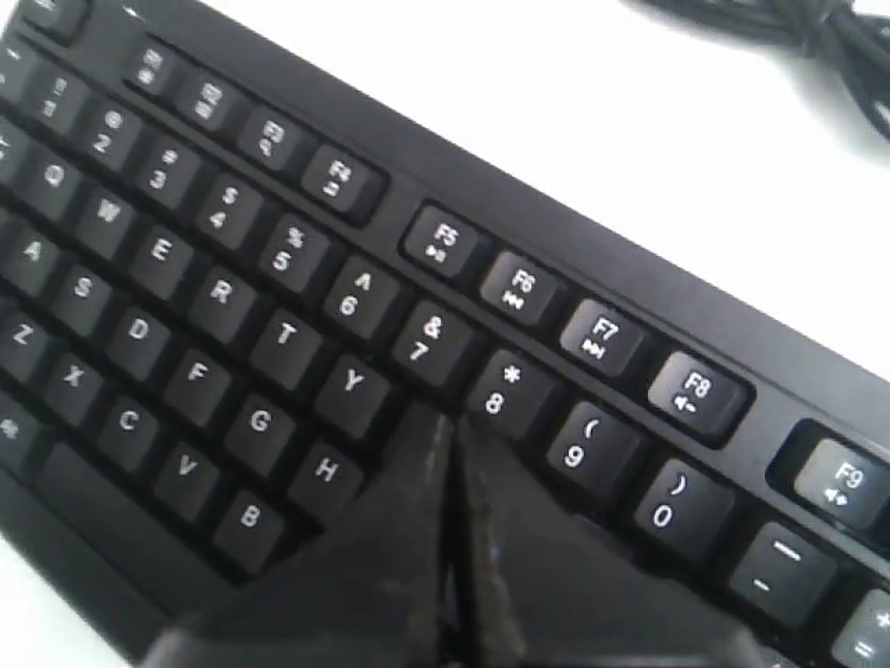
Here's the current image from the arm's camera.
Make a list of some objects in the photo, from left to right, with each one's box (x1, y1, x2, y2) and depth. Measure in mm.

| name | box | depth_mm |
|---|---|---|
| black keyboard | [0, 0, 890, 668] | 159 |
| black coiled cable | [634, 0, 890, 141] | 141 |

